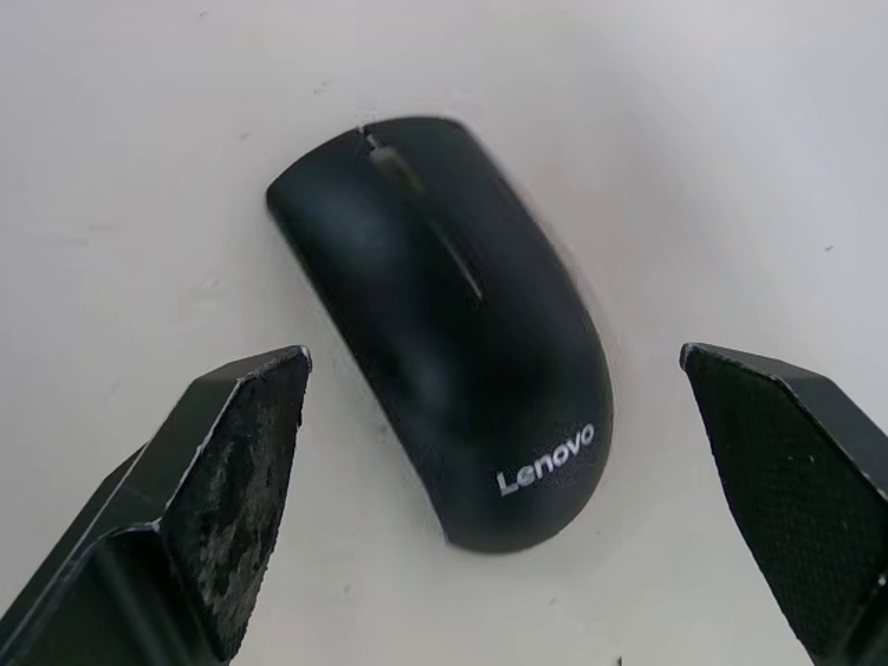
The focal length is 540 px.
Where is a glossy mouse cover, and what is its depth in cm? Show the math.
Position in the image: (451, 299)
Edge pixels: (358, 130), (570, 520)
Size in the image = sqrt((570 - 358)^2 + (520 - 130)^2) = 444 px
Actual size ≈ 10.4 cm
Distance = focal length * actual size / size in the image = 540 * 10.4 / 444 = 12.6 cm
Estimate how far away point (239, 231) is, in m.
0.126
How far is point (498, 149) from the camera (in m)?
0.144
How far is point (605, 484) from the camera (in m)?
0.121
